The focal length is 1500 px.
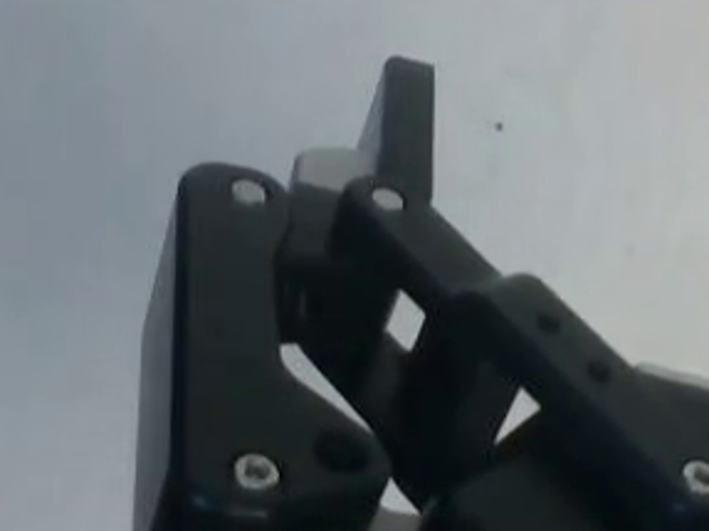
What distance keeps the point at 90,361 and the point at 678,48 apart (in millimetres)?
214

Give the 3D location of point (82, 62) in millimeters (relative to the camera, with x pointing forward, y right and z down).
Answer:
(428, -74, -55)

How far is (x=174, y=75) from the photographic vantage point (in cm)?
42.7

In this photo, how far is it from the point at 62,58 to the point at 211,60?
4.1 centimetres

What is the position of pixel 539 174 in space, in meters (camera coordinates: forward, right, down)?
(0.429, 0.053, -0.026)

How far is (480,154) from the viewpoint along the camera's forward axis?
428mm

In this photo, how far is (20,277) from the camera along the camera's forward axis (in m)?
0.477

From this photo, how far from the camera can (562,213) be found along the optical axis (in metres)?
0.437

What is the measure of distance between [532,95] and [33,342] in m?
0.184

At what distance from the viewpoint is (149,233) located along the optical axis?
1.509 feet

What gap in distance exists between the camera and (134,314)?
479 millimetres

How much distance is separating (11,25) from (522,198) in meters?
0.148

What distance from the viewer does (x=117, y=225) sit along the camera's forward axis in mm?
460

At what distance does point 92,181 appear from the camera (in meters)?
0.451

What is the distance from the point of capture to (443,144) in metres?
0.428

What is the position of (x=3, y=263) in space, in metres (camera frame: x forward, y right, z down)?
(0.473, -0.107, 0.000)
